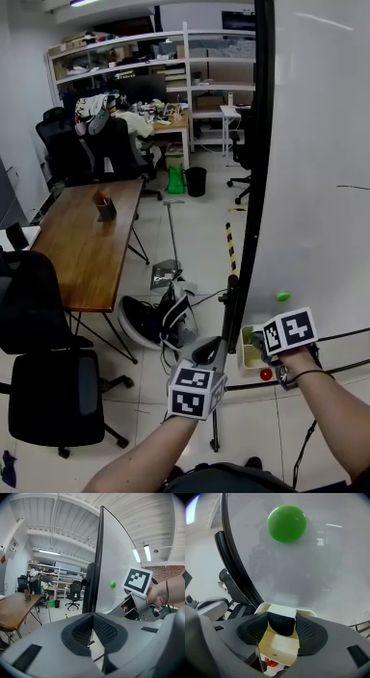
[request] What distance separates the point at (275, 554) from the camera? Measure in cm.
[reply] Along the camera's viewing axis, the point at (275, 554) is 10.0cm out.
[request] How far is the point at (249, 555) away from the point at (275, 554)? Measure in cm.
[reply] The Euclidean distance from the point at (249, 555) to the point at (275, 554) measures 7.3cm.
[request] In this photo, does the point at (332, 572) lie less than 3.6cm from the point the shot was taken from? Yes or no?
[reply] No
